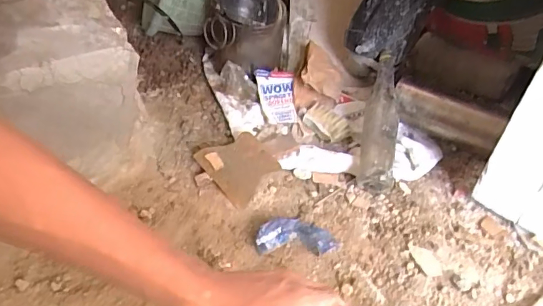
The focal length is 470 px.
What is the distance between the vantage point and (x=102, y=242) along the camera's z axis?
359 mm

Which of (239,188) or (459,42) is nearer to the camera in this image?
(239,188)

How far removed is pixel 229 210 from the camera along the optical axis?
0.745m

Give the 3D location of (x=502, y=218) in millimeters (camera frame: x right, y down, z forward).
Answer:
(366, 103, 742)

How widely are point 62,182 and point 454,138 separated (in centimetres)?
68.3

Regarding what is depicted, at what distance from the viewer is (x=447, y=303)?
64.5 cm

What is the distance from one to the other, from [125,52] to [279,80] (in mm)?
387

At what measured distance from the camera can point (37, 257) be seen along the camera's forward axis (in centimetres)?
68.0

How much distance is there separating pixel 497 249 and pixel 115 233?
587mm

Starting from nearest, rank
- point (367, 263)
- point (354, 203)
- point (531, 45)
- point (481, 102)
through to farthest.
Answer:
point (367, 263), point (354, 203), point (531, 45), point (481, 102)

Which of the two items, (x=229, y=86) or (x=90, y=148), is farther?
(x=229, y=86)

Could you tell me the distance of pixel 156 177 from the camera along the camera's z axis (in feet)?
2.526

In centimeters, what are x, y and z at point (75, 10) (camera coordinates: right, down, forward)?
(-26.4, -19.2, 63.2)

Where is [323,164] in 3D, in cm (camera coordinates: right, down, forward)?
(9.0, 2.0, 80.9)

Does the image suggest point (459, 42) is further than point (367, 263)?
Yes

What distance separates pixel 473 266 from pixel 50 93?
0.630m

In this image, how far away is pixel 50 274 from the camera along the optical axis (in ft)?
2.188

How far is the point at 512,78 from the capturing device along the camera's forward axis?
2.991ft

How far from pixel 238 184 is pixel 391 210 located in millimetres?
252

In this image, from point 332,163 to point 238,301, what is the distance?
0.439 m

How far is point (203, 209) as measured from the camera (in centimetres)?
72.7

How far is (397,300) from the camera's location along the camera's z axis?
65.0 cm

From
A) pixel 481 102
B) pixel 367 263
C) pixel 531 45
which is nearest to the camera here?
pixel 367 263
